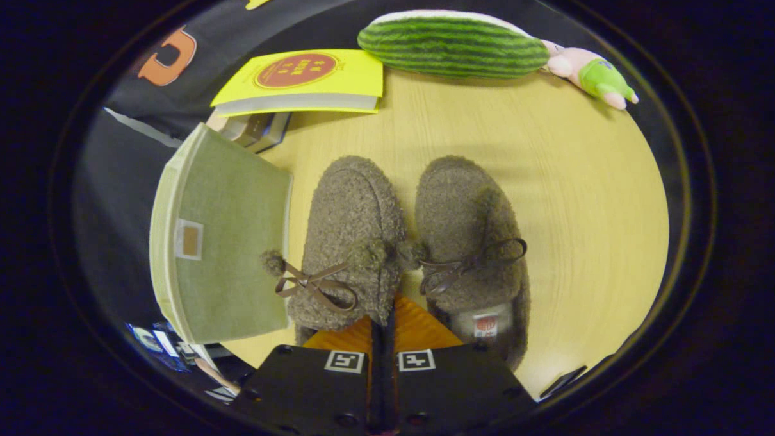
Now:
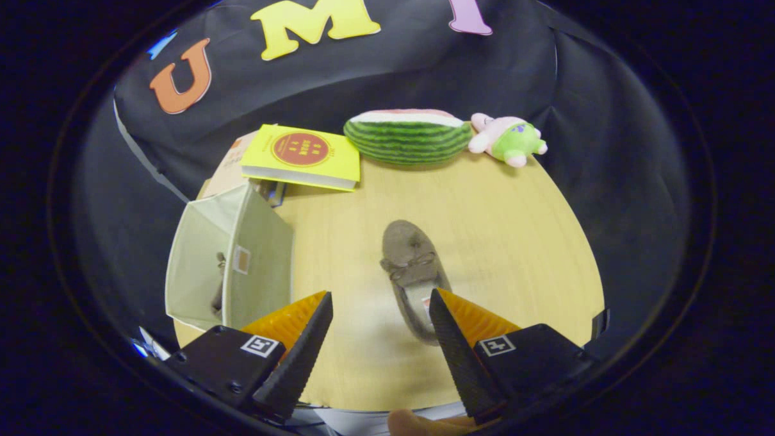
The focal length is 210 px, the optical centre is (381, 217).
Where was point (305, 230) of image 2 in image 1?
[306, 175]
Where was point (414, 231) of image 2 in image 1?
[477, 181]
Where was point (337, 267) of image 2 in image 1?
hidden
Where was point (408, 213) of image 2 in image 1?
[464, 142]
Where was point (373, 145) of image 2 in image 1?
[400, 48]
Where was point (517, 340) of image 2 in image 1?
on the gripper
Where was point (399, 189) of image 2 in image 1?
[449, 108]
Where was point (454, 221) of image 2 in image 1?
[538, 167]
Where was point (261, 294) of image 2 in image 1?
[227, 281]
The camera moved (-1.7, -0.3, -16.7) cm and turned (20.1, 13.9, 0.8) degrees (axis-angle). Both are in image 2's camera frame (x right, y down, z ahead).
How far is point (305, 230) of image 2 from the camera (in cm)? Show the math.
Same point in image 1: (306, 175)
Lens distortion: too large to triangulate
Depth ≈ 42.9 cm
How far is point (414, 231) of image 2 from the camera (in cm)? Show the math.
Same point in image 1: (477, 181)
Lens distortion: too large to triangulate
Depth ≈ 32.2 cm
